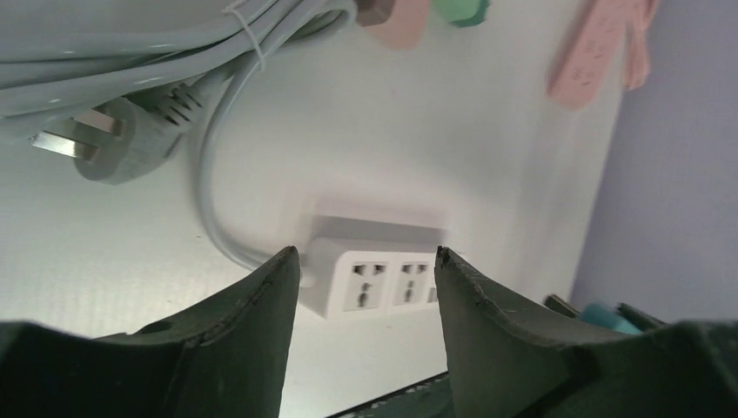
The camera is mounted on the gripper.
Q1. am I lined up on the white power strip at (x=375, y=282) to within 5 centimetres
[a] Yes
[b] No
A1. [b]

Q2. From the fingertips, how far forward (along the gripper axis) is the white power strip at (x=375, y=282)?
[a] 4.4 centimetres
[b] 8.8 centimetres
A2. [a]

